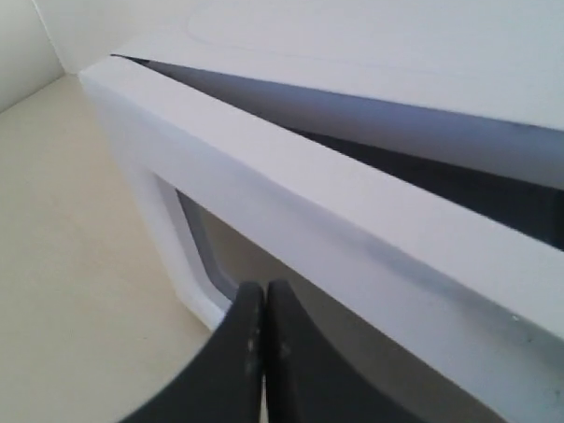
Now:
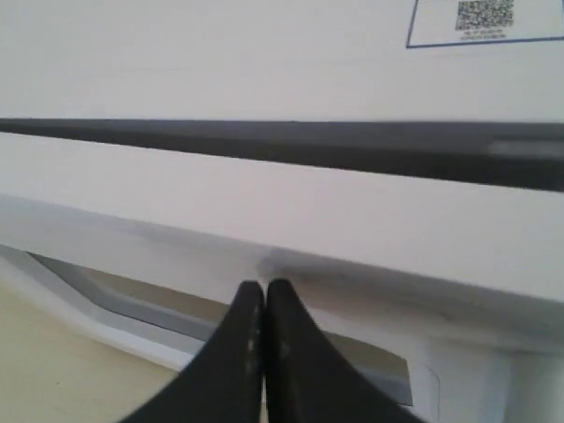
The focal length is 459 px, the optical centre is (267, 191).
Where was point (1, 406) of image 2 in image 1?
[102, 342]
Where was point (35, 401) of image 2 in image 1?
[133, 346]
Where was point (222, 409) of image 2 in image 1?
on the gripper
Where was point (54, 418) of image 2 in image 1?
[148, 366]
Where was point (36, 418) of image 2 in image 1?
[132, 362]
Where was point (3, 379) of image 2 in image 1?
[108, 319]
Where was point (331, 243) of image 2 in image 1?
out of view
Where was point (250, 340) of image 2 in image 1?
on the gripper
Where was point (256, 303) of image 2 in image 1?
on the gripper
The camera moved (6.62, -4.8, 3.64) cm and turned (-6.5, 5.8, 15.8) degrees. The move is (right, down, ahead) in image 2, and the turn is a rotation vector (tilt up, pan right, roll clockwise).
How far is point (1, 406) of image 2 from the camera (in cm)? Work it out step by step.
Same point in image 1: (102, 342)
Lens distortion: small
With the camera's turn undone = (102, 342) rotated by (6.5, -5.8, -15.8) degrees = (96, 336)
Shift in x = 96 - 1 = 95 px
Pixels from centre = 96 - 267 = -171 px
Depth = (focal length * move right - pixels from centre * move ahead) / shift = (459 * 6.62 - (-171) * 3.64) / 95 = (3038.58 - (-622.44)) / 95 = 3661.02 / 95 = 38.5 cm
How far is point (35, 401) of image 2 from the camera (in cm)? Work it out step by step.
Same point in image 1: (133, 346)
Lens distortion: small
With the camera's turn undone = (133, 346) rotated by (6.5, -5.8, -15.8) degrees = (128, 331)
Shift in x = 128 - 35 = 93 px
Pixels from centre = 128 - 267 = -139 px
Depth = (focal length * move right - pixels from centre * move ahead) / shift = (459 * 6.62 - (-139) * 3.64) / 93 = (3038.58 - (-505.96)) / 93 = 3544.54 / 93 = 38.1 cm
